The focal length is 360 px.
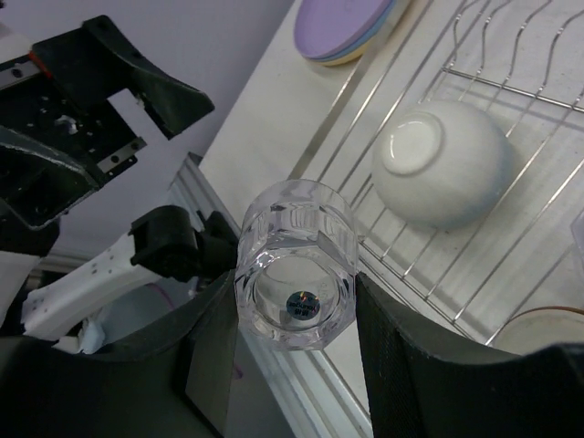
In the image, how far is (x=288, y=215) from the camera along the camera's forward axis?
0.146 m

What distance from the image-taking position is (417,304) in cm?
34.9

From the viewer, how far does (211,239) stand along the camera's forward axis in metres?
0.503

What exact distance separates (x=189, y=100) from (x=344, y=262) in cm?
17.4

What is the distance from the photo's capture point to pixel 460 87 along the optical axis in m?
0.372

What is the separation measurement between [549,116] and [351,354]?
29.3 centimetres

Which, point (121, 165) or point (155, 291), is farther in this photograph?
point (155, 291)

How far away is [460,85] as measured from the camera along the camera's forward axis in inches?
14.69

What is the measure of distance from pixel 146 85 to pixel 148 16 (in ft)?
1.369

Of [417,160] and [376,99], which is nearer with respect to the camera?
[417,160]

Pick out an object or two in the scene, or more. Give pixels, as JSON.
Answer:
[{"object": "glass", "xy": [294, 264]}]

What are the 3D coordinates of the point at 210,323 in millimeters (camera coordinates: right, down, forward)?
(-23, 26, 93)

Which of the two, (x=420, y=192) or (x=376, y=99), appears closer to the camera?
(x=420, y=192)

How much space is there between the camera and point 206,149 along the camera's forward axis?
76.2 cm

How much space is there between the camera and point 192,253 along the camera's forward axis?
0.455 metres

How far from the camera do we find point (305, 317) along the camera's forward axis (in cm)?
13.7

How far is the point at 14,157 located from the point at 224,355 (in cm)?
18.8

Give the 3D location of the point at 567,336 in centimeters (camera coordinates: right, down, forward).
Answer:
(2.6, 1.1, 3.4)
